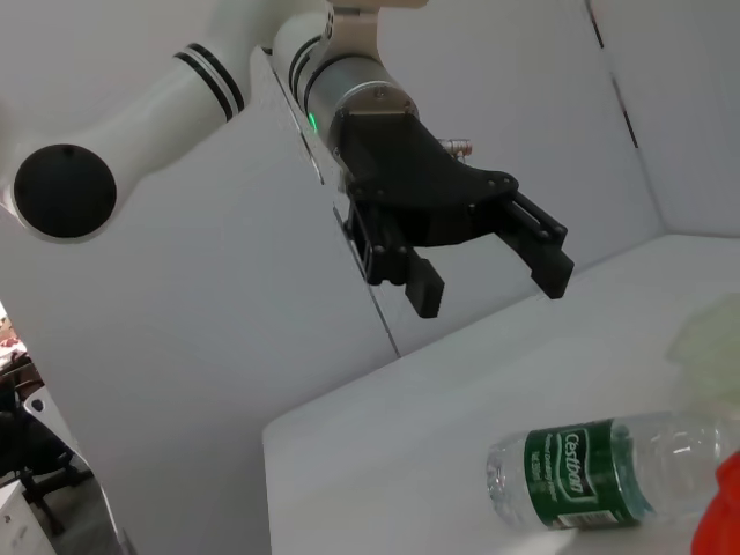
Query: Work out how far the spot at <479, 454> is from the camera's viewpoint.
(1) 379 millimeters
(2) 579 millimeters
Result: 2
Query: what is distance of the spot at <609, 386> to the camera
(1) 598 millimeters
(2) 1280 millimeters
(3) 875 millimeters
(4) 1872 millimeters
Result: 1
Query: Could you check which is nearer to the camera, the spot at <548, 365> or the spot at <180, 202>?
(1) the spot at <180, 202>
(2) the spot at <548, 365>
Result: 2
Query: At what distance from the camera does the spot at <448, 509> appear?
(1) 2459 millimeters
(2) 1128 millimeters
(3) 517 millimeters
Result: 3
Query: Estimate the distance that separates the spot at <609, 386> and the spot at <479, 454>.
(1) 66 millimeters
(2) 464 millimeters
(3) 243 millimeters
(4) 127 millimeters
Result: 4
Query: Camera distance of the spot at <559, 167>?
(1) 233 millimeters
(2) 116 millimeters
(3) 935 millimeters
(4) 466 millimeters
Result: 3
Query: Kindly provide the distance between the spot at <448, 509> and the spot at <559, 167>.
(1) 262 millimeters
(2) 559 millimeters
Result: 2
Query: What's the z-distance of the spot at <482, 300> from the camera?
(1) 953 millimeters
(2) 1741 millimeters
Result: 1
